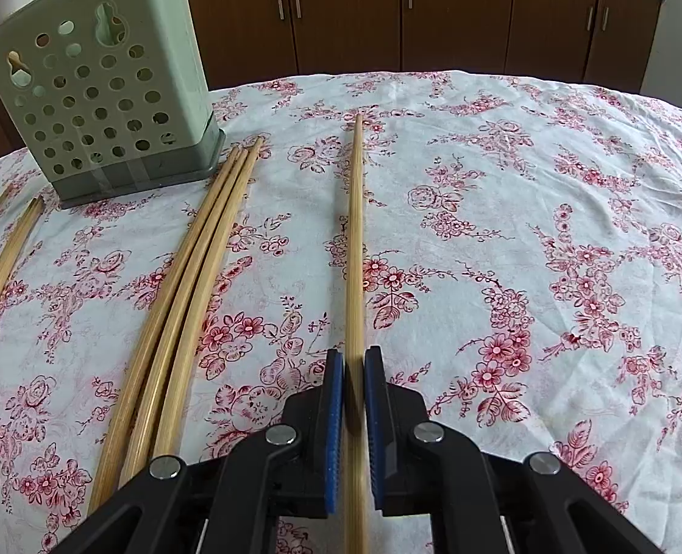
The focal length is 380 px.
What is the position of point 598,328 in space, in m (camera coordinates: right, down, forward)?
(0.103, 0.022, 0.125)

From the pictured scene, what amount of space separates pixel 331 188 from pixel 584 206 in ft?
0.456

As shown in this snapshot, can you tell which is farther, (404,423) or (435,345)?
(435,345)

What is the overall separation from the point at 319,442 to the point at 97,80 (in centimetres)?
19.7

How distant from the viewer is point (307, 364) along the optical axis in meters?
0.129

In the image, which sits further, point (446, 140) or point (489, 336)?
point (446, 140)

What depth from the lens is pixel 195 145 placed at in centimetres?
19.2

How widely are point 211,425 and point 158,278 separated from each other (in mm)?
76

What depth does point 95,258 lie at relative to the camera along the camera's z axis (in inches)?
6.75

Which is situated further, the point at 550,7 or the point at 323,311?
the point at 550,7

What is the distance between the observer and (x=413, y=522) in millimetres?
92

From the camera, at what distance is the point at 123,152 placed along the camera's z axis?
186 millimetres

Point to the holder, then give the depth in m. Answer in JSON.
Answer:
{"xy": [110, 96], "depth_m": 0.155}

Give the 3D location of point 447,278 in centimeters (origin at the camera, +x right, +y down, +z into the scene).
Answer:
(4.3, 0.1, 14.8)

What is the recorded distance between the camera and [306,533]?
0.093 meters

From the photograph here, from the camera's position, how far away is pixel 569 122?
0.766ft

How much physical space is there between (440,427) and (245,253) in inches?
4.62

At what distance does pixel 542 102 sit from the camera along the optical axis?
0.838 ft
